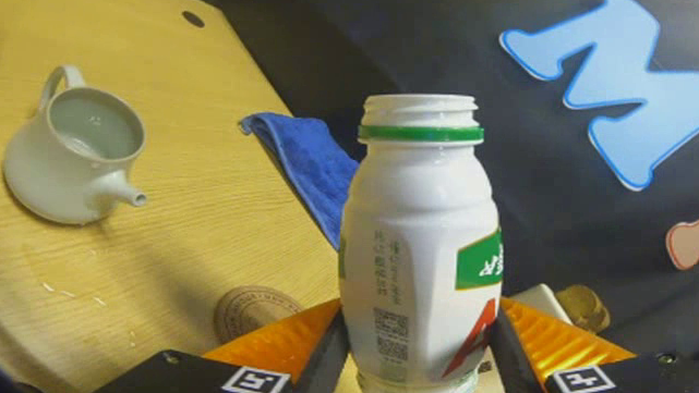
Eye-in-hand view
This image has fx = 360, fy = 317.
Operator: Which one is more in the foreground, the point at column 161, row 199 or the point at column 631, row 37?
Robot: The point at column 161, row 199.
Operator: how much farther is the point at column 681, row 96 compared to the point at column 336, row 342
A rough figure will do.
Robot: About 22cm.
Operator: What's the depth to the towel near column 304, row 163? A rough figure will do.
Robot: About 39cm.
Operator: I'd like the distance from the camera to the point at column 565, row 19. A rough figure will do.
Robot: About 37cm.
